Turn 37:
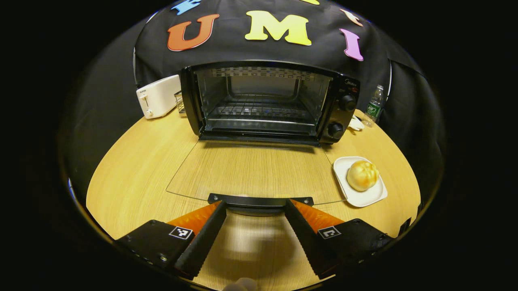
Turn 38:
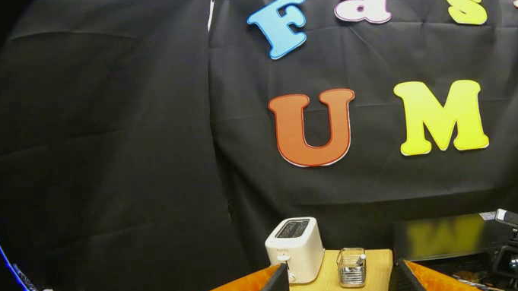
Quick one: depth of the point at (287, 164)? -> 84.9 cm
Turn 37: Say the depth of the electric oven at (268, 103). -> 37.3 cm
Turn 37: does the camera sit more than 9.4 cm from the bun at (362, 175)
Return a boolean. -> true
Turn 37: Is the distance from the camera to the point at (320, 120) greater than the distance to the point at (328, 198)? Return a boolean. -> true
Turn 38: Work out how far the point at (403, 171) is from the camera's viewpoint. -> 66.6 cm
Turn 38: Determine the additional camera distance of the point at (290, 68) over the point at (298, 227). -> 22.1 cm
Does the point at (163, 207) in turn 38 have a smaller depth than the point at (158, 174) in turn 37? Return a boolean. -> false
